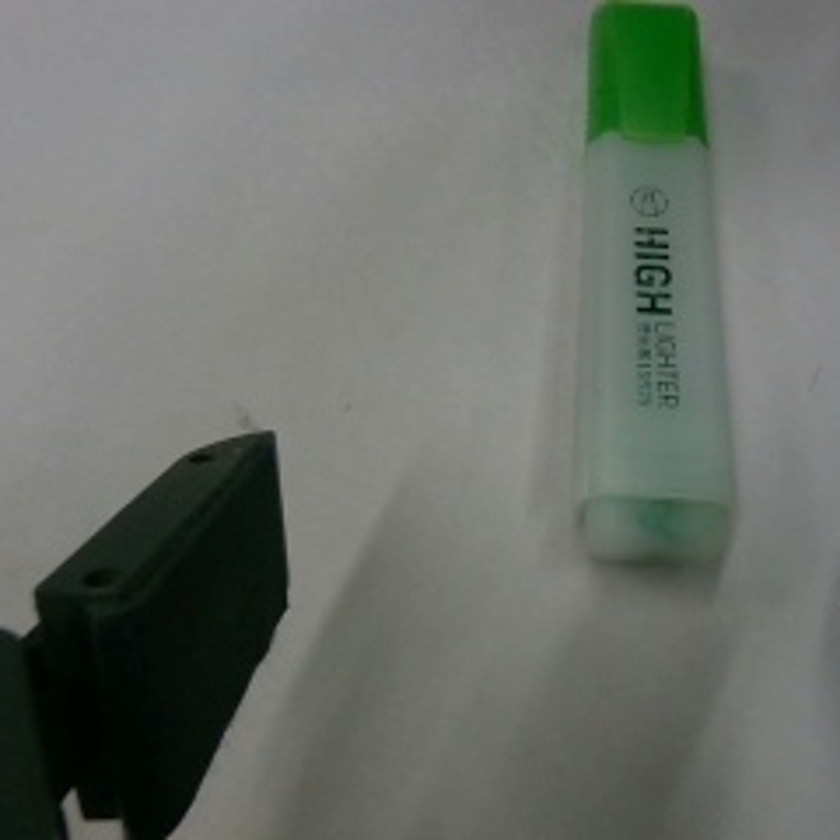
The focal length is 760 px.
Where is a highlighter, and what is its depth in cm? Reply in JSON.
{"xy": [656, 330], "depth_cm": 12.9}
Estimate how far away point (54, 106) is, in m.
0.168
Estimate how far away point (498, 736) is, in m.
0.116
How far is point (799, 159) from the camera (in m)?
0.166
